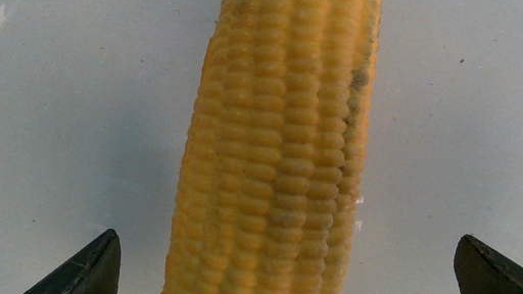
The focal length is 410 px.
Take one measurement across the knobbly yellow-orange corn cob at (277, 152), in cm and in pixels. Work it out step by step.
Actual span ≈ 4.3 cm
Endpoints: (187, 139), (362, 166)
Span in pixels = √((362 − 187)² + (166 − 139)²) = 177 px
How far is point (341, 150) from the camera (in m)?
0.091
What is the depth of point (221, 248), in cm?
9.2
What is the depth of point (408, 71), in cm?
13.2
